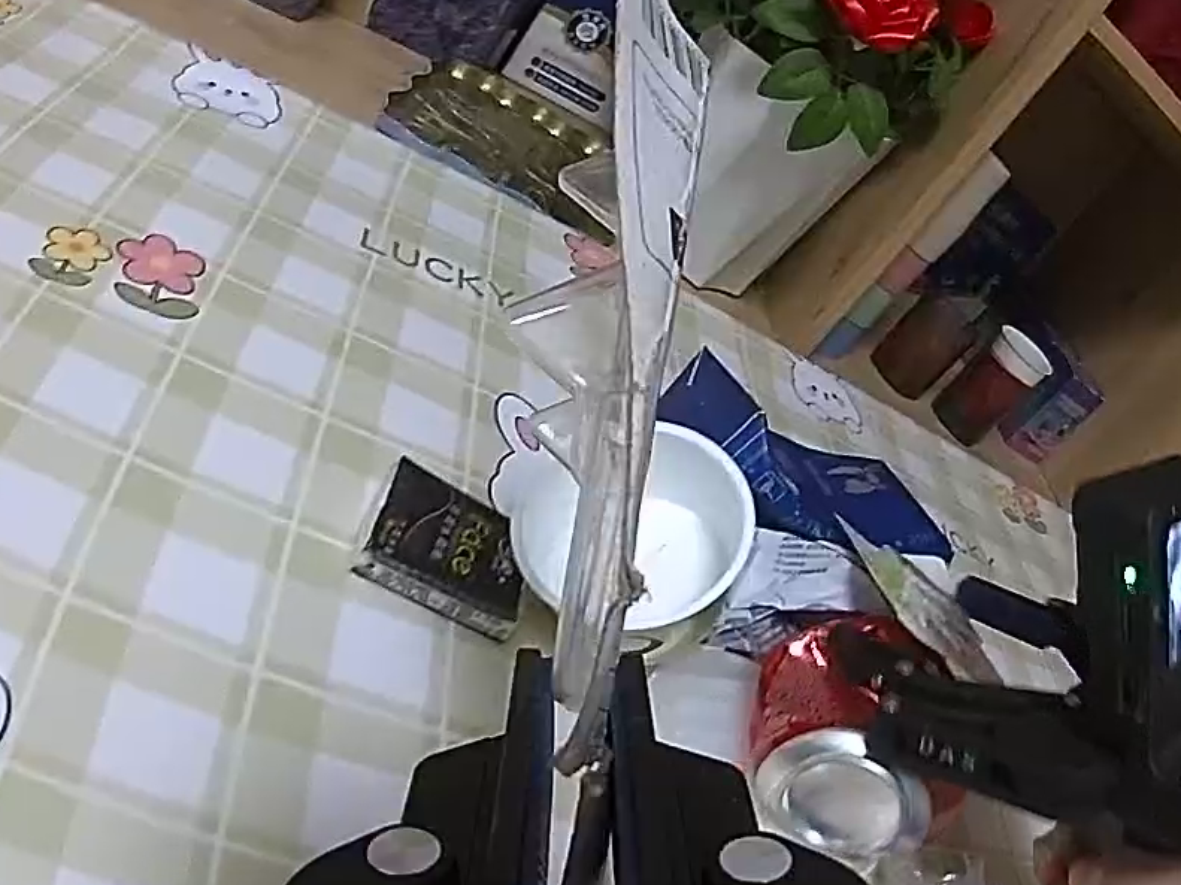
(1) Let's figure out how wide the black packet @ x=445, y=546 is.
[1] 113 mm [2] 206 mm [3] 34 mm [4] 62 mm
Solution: 4
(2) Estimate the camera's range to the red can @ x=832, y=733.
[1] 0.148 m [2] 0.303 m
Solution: 2
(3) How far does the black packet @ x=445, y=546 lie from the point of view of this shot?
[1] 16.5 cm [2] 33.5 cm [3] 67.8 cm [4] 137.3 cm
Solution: 2
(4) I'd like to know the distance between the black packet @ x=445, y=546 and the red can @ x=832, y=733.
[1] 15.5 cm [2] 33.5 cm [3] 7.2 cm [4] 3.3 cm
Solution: 1
